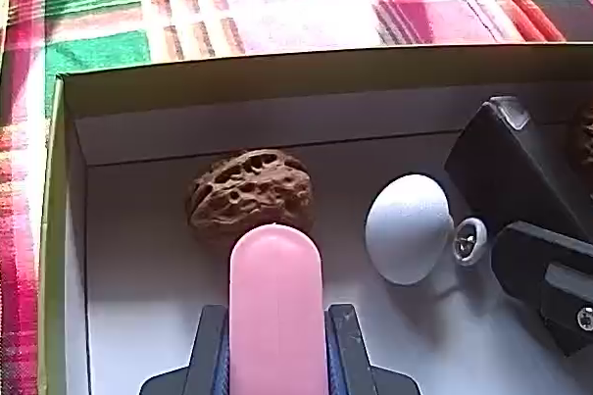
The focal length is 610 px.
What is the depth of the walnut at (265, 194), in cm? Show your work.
True span: about 2.9 cm
Edges: (186, 216), (312, 182)
Span in the image = sqrt((312 - 186)^2 + (216 - 182)^2) = 131 px
Depth = focal length * true span / span in the image = 610 * 2.9 / 131 = 13.5 cm
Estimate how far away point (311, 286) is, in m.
0.11
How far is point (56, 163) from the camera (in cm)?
12.3
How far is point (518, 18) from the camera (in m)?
0.22
